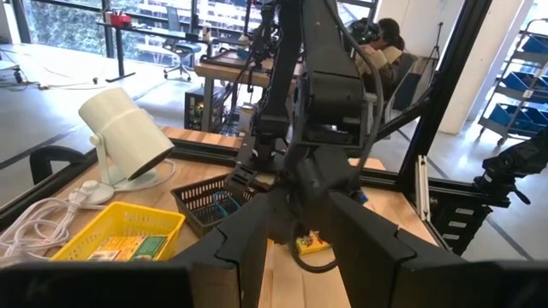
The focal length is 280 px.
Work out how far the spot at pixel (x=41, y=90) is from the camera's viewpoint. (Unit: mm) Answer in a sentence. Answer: In this image, the depth of the spot at pixel (x=41, y=90) is roughly 3266 mm.
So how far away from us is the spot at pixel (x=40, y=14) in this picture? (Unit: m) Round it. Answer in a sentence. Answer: The spot at pixel (x=40, y=14) is at a depth of 3.89 m.
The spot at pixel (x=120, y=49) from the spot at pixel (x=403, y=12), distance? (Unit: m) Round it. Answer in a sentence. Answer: The spot at pixel (x=120, y=49) and the spot at pixel (x=403, y=12) sit about 3.82 m from each other.
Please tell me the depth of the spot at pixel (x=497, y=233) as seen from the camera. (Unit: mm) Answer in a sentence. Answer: In camera coordinates, the spot at pixel (x=497, y=233) has a depth of 2090 mm.
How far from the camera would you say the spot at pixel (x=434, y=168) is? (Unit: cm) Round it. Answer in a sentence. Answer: Looking through the camera, the spot at pixel (x=434, y=168) is about 287 cm away.
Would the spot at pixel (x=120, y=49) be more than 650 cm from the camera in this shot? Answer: no
